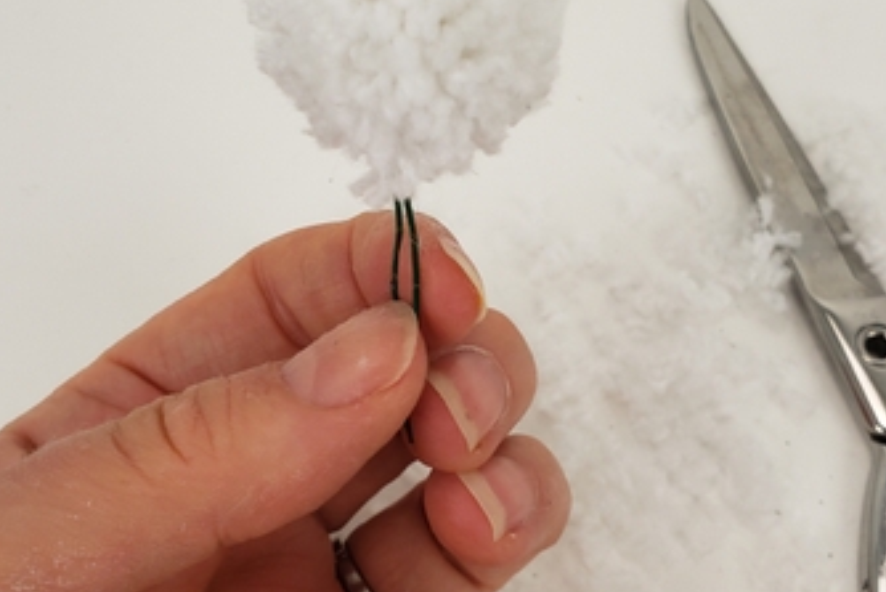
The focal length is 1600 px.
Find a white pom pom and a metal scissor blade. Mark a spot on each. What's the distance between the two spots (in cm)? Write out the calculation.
White pom pom: pixel (409, 19), depth ≈ 20.7 cm
Metal scissor blade: pixel (775, 163), depth ≈ 30.7 cm
Offset across the image ≈ 6.9 cm
Depth offset = 30.7 - 20.7 = 10.0 cm
Total distance = √(offset across the image² + depth offset²) = √(6.9² + 10.0²) = 12.1 cm
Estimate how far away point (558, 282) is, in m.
0.32
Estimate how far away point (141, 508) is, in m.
0.21
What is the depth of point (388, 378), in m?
0.22
